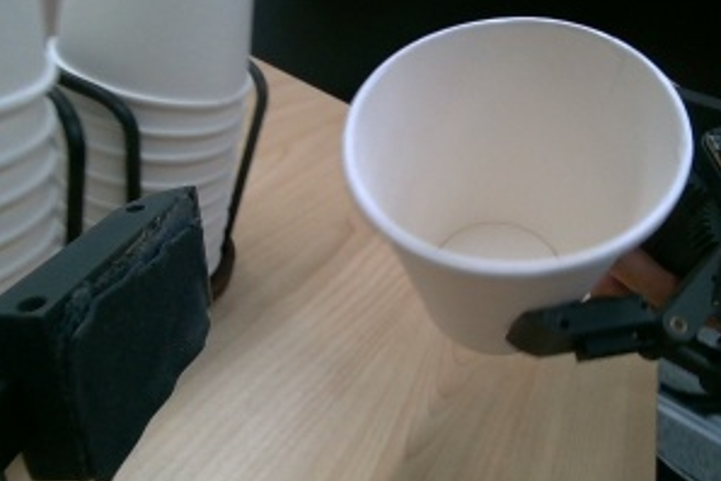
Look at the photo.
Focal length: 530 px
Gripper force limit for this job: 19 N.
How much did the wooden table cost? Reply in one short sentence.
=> I can't tell the table's price from a photo.
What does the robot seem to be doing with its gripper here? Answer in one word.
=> Grasping
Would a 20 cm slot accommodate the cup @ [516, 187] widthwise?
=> yes
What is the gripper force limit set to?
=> 19 N
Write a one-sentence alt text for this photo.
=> A white cup held by a black gripper above a light wood surface, with stacked cups in a black wire holder on the left.
